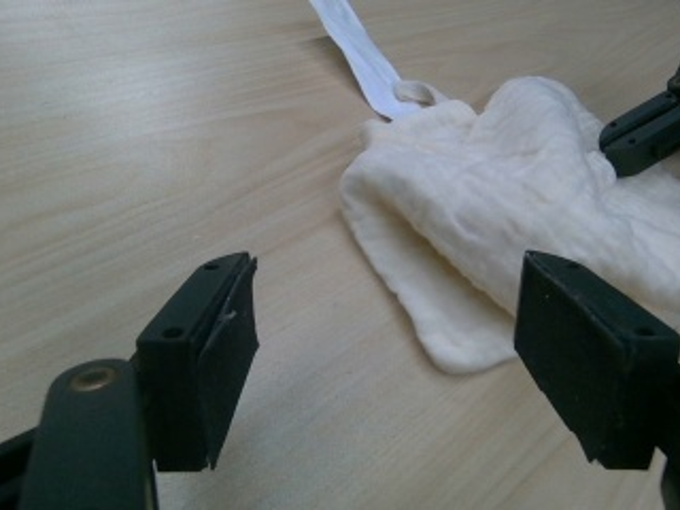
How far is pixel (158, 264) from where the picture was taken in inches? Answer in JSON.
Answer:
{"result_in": 6.0}
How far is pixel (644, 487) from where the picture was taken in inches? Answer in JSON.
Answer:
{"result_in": 5.6}
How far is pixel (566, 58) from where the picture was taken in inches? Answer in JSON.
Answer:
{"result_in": 12.7}
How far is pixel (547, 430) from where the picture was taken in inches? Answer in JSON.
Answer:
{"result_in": 5.8}
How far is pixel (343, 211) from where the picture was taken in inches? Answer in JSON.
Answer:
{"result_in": 7.3}
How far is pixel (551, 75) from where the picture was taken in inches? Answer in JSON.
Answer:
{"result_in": 11.9}
